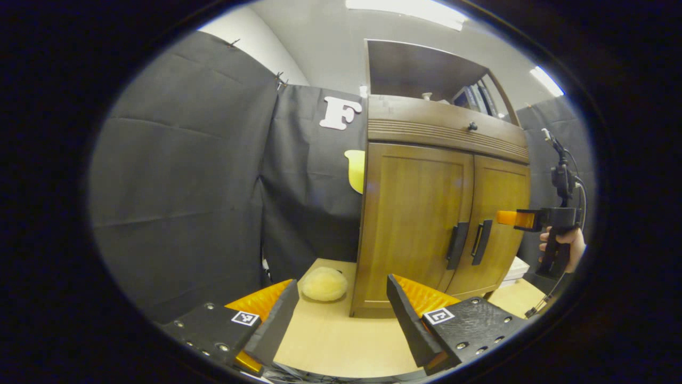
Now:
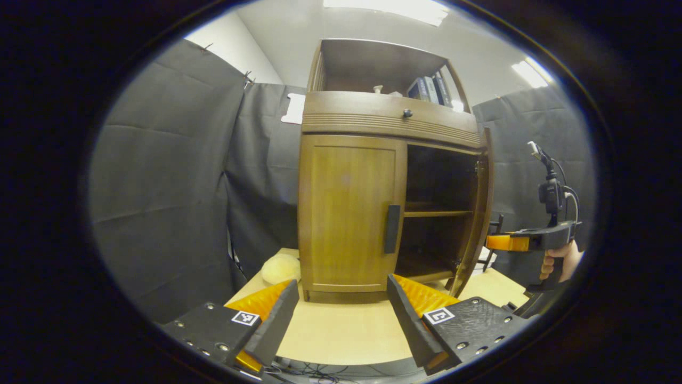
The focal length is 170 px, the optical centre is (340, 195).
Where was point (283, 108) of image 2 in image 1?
[321, 112]
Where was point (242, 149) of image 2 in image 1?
[279, 150]
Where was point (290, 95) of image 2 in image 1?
[327, 98]
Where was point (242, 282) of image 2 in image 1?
hidden
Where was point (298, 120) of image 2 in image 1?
[338, 126]
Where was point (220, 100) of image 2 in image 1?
[255, 100]
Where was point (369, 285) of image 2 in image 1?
hidden
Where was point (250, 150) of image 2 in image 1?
[287, 151]
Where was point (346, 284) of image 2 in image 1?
hidden
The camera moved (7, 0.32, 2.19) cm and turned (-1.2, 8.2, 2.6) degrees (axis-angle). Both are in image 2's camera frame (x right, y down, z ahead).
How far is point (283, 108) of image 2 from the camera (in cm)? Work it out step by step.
In image 1: (321, 112)
Lens distortion: too large to triangulate
Estimated depth ≈ 101.2 cm
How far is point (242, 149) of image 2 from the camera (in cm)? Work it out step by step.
In image 1: (279, 150)
Lens distortion: too large to triangulate
Estimated depth ≈ 90.1 cm
